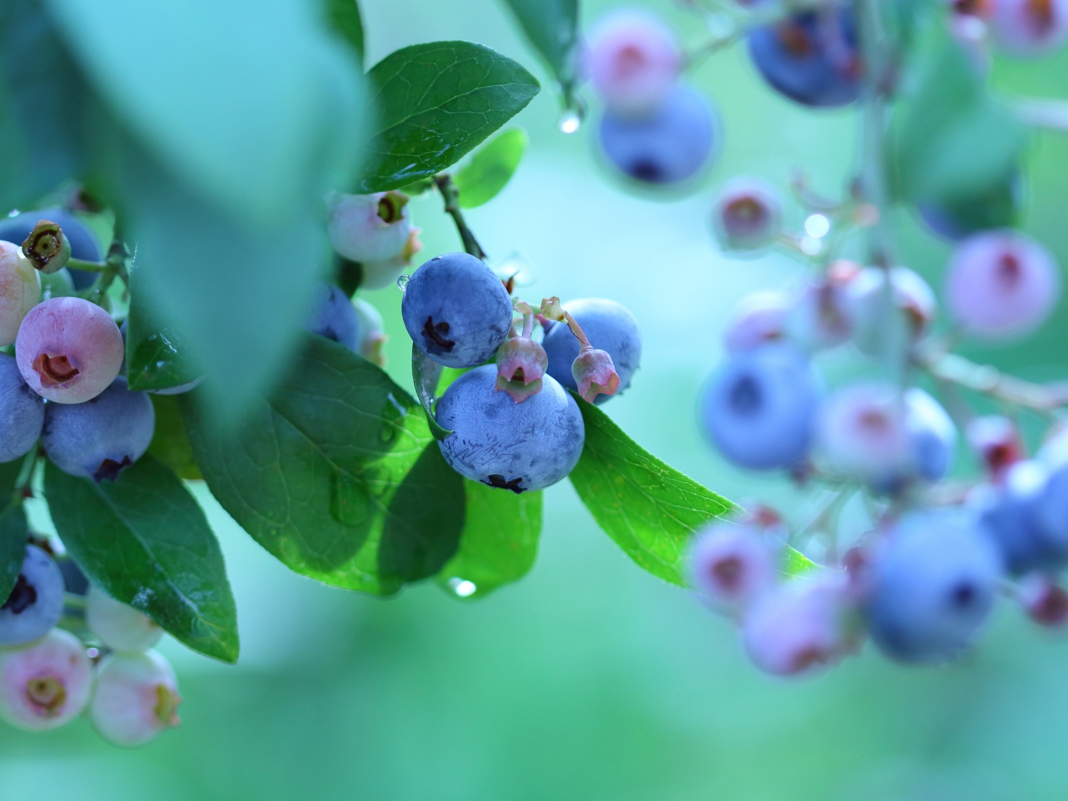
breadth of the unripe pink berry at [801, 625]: 1.1 cm.
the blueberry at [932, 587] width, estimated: 1.4 cm.
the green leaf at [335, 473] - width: 2.5 cm.
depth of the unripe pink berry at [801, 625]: 13.7 cm.
